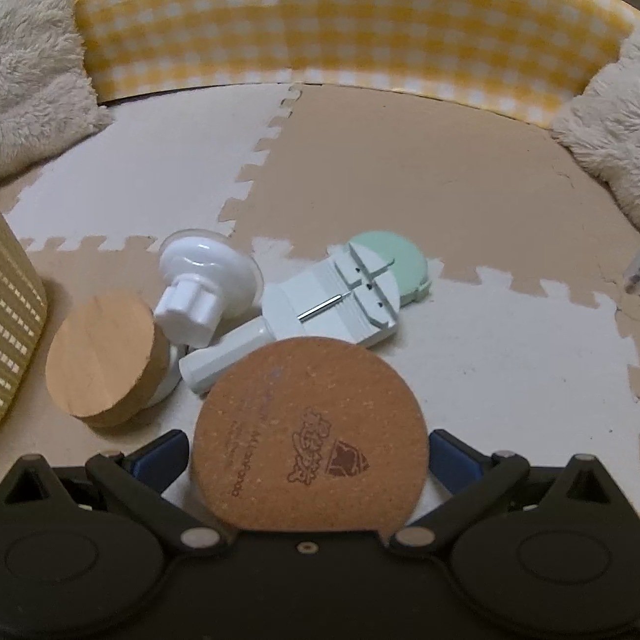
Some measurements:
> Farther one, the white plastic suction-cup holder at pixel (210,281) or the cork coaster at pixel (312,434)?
the white plastic suction-cup holder
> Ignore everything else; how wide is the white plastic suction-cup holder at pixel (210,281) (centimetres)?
4.8 centimeters
